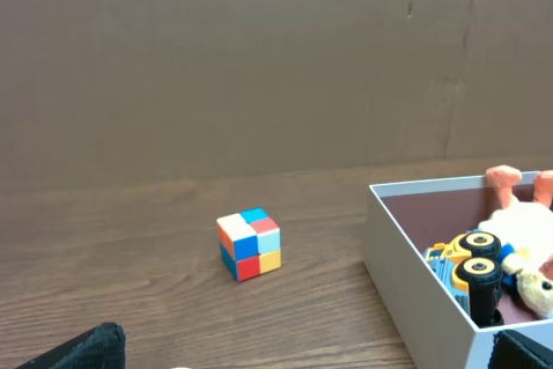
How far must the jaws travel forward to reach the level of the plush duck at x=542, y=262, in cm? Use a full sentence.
Depth-wise, along the approach, the plush duck at x=542, y=262 lies in front of the fingers by 20.9 centimeters.
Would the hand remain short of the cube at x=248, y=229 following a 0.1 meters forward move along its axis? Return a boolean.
true
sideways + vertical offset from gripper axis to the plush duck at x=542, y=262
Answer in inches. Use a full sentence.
To line the gripper up with the plush duck at x=542, y=262 in its own frame, it should move 8.2 inches right and 4.6 inches down.
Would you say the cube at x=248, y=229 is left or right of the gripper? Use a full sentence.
Aligning the TCP with the cube at x=248, y=229 requires a shift to the left.
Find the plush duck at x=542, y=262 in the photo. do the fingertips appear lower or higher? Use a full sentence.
In the photo, the fingertips appear lower than the plush duck at x=542, y=262.
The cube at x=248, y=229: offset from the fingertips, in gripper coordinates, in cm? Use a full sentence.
Measured from the fingertips in gripper coordinates, the cube at x=248, y=229 lies 6.0 centimeters left, 10.9 centimeters down and 25.3 centimeters forward.
